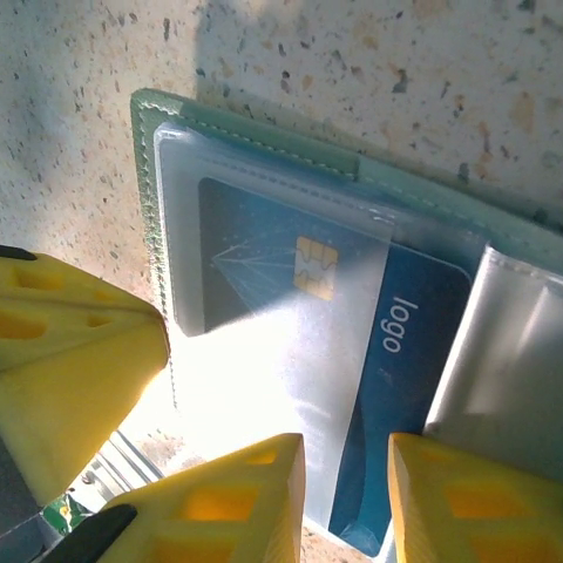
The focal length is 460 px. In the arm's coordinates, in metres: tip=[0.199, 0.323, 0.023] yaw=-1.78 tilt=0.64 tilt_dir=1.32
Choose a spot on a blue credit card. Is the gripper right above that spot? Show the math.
Blue credit card: pixel (314, 352)
Where the gripper would land: (359, 443)
Offset right in the image ≈ -0.010 m
Offset up in the image ≈ 0.018 m
Image right, in the arm's axes = (cos(yaw), sin(yaw)) = (cos(-1.78), sin(-1.78)) = (-0.208, -0.978)
Image up, in the arm's axes = (-sin(yaw), cos(yaw)) = (0.978, -0.208)
Move = offset right · image right + offset up · image up = -0.010 · (-0.208, -0.978) + 0.018 · (0.978, -0.208) = (0.020, 0.006) m
Target = tip + move = (0.199, 0.323) + (0.020, 0.006) = (0.219, 0.329) m
Length of the move = √(0.020² + 0.006²) = 0.021 m
Lined up (within 0.02 m)? 0.021 ≥ 0.02, so no
